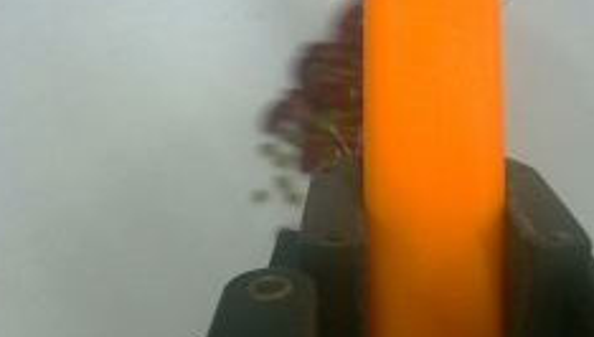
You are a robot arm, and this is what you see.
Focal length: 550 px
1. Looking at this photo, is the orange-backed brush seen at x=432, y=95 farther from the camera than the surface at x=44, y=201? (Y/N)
N
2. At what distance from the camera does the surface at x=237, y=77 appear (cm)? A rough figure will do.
21 centimetres
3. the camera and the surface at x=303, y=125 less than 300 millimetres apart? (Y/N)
Y
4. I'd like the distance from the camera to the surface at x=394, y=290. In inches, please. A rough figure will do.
3 inches
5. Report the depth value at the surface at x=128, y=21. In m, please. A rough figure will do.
0.22 metres
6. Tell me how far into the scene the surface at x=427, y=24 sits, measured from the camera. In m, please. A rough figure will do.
0.07 metres
